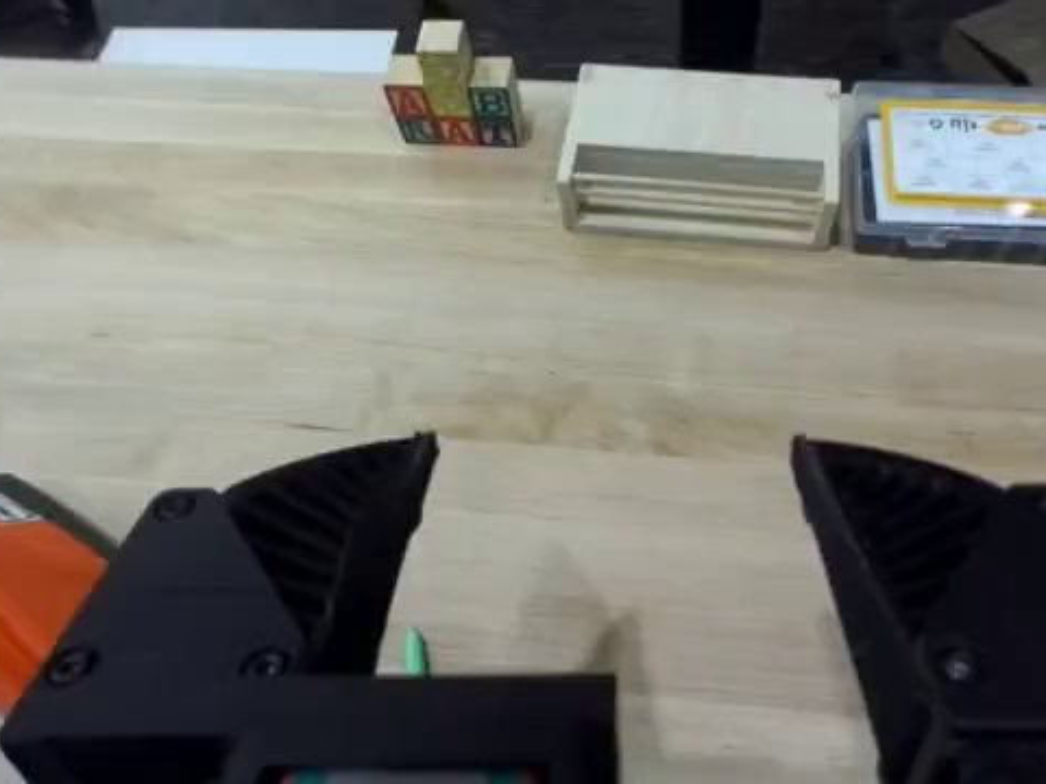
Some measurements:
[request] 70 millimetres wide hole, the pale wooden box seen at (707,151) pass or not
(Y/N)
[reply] N
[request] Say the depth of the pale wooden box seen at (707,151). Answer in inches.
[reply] 21.1
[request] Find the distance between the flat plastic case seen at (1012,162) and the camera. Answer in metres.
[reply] 0.536
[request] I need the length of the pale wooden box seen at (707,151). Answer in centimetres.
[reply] 18.3
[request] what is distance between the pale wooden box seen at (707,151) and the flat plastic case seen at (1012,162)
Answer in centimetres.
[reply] 20.6
